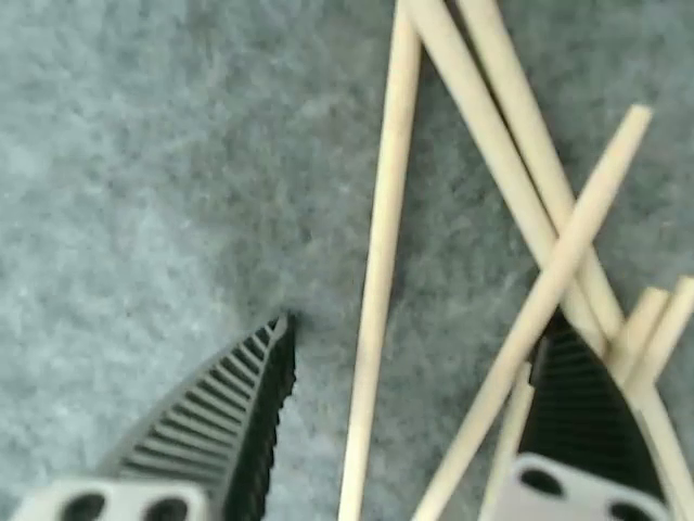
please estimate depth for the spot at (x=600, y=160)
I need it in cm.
10.2 centimeters
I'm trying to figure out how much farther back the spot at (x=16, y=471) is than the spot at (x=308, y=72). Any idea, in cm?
3.4 centimeters
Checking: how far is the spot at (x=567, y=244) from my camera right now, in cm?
10.6 centimeters
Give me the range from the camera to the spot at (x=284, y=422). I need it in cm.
12.5 centimeters
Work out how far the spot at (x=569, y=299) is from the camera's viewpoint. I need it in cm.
11.1 centimeters
